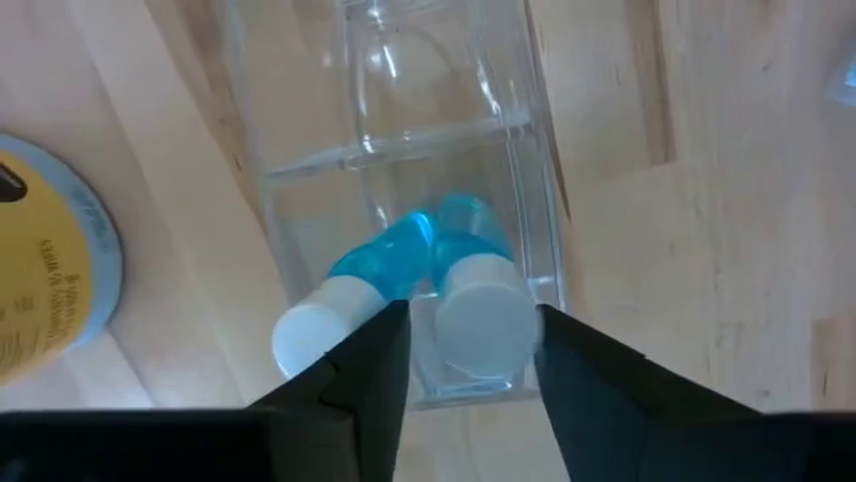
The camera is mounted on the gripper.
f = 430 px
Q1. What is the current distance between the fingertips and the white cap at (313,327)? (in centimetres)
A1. My estimate: 3.9 centimetres.

